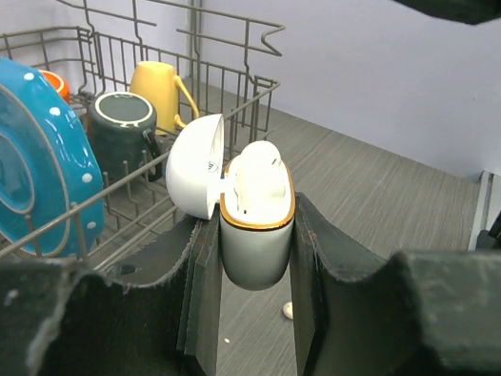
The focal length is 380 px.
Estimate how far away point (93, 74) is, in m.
0.723
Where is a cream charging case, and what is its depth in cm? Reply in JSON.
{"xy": [254, 195], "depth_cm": 11.2}
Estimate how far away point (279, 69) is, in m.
0.863
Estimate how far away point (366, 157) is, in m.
0.718
